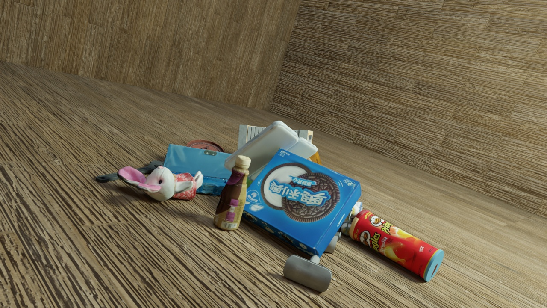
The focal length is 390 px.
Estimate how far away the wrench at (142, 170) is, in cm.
105.3
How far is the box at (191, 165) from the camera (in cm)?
107.5
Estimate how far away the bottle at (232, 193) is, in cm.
87.2
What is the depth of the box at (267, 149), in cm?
106.2
